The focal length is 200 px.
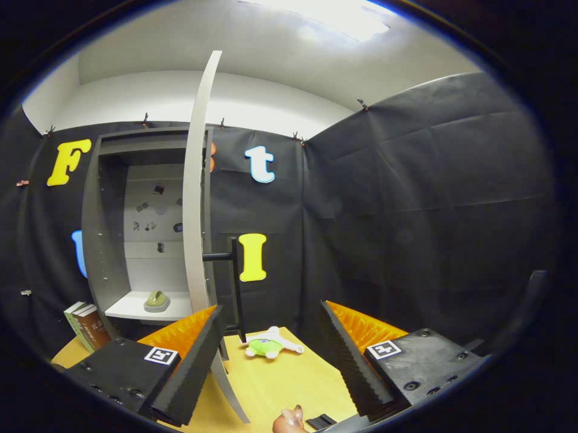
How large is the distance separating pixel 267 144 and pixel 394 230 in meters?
0.982

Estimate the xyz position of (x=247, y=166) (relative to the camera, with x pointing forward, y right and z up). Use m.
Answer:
(1.155, -0.251, 0.351)

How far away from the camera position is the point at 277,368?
46.9cm

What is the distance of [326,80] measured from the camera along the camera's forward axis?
1450 mm

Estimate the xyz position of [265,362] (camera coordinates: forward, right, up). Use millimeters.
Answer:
(499, -67, -582)

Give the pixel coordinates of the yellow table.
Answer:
[278,379]

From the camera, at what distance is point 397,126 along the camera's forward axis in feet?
2.379

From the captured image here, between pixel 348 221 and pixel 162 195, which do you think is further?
pixel 348 221

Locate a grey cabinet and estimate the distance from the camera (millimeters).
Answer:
(112,228), 470 millimeters

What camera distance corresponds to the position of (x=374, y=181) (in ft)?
2.933

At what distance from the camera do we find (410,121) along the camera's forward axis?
65.7 cm

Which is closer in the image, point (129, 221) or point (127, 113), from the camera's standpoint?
point (129, 221)

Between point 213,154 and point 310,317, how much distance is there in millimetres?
1360

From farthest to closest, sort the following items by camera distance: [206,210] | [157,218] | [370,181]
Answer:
[370,181] → [157,218] → [206,210]

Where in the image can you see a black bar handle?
(235, 282)

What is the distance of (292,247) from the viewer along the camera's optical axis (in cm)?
126.5

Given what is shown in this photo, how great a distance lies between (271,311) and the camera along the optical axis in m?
1.147

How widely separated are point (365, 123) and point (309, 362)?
125.3 centimetres

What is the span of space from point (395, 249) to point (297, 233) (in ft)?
2.185

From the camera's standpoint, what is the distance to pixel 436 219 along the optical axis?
614 millimetres
